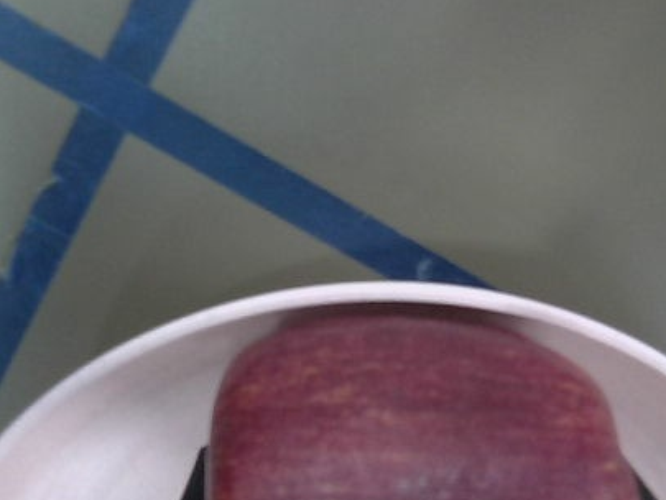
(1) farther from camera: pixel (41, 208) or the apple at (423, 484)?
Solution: Pixel (41, 208)
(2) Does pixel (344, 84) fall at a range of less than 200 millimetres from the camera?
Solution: Yes
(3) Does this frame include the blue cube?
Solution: No
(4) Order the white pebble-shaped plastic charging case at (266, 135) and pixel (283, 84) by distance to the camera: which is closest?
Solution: Not in view
